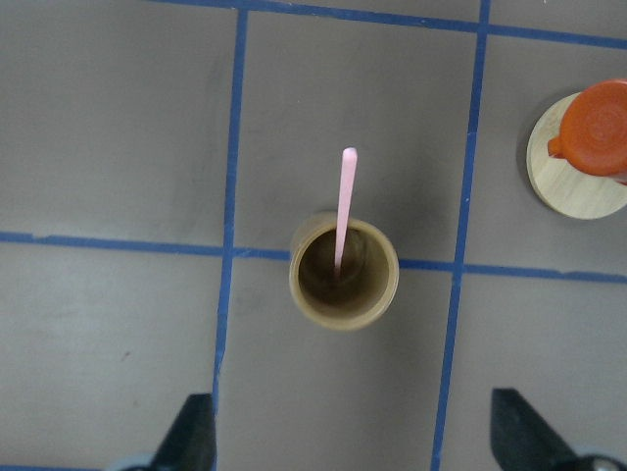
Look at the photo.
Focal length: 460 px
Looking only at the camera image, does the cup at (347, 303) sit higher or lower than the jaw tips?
Higher.

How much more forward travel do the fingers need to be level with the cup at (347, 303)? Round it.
23 centimetres forward.

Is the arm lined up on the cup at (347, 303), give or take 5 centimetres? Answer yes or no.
Yes

